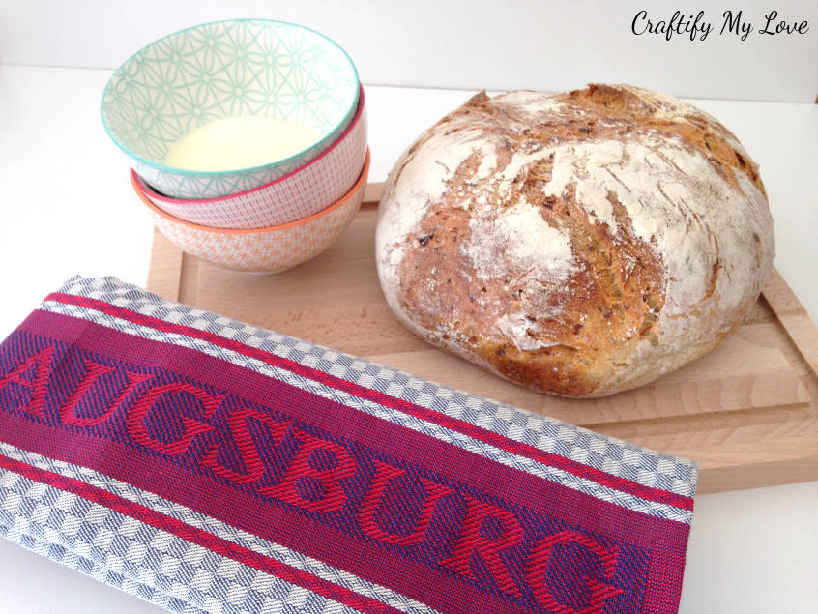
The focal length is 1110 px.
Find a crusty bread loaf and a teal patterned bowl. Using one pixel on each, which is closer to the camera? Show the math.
Crusty bread loaf: at (573, 236), depth ~ 52.7 cm
Teal patterned bowl: at (227, 91), depth ~ 63.2 cm
Compare the depths: 52.7 < 63.2
Closer: crusty bread loaf
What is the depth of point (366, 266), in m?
0.628
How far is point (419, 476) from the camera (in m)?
0.489
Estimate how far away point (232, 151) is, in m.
0.572
